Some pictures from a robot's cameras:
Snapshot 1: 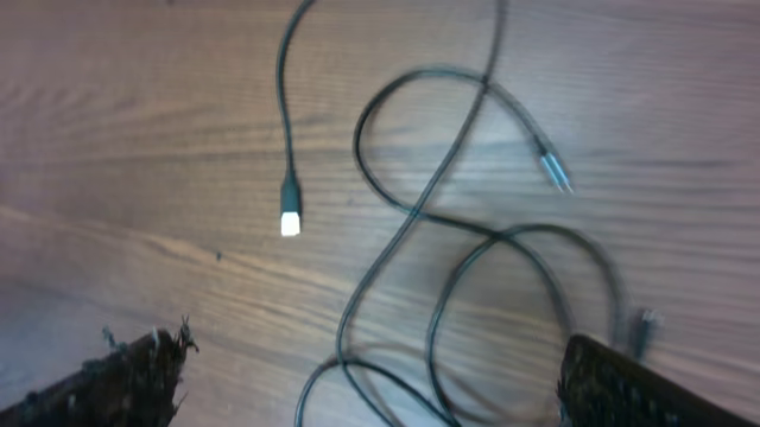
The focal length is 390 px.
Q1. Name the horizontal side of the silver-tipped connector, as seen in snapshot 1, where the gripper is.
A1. left

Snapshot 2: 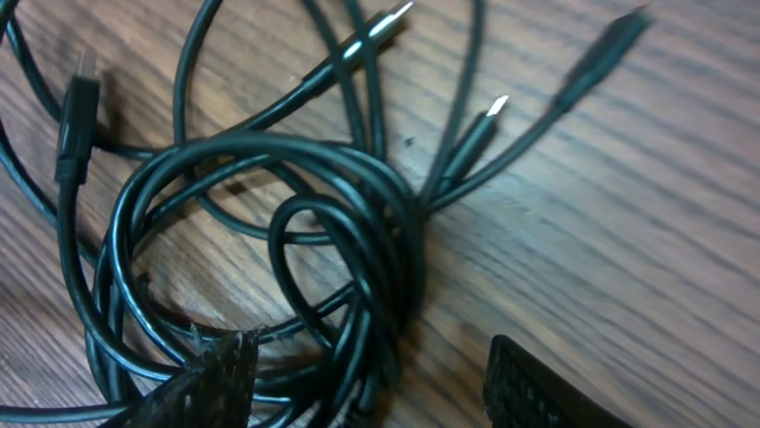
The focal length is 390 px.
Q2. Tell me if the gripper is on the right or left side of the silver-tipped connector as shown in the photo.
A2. left

